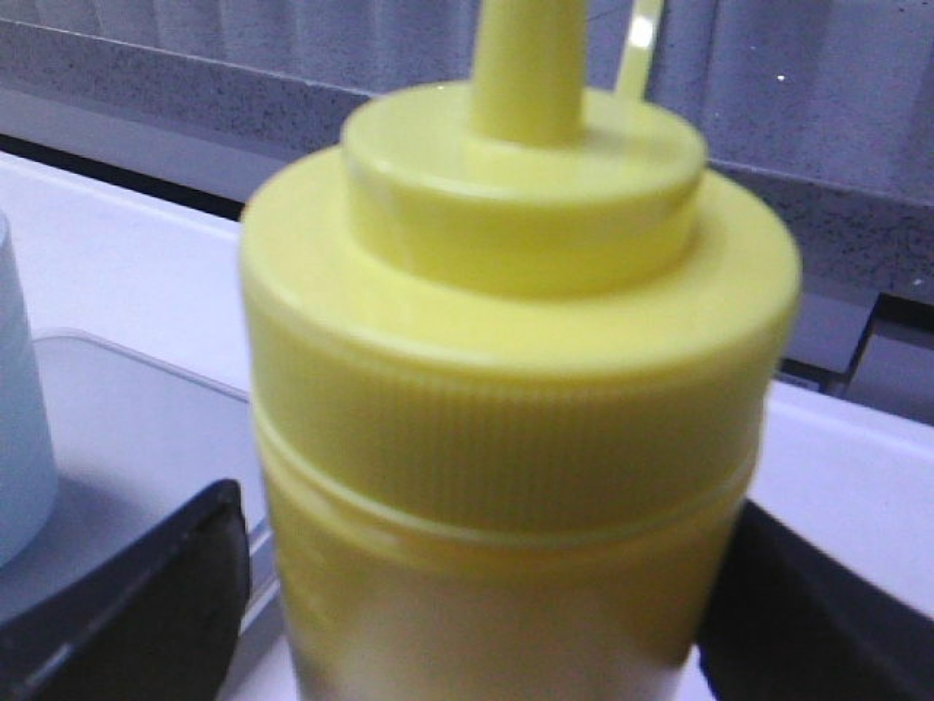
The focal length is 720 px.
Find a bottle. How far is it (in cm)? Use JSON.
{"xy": [511, 380], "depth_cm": 5.8}
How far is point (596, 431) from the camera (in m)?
0.060
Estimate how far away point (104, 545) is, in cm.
19.3
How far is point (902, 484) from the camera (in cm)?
27.8
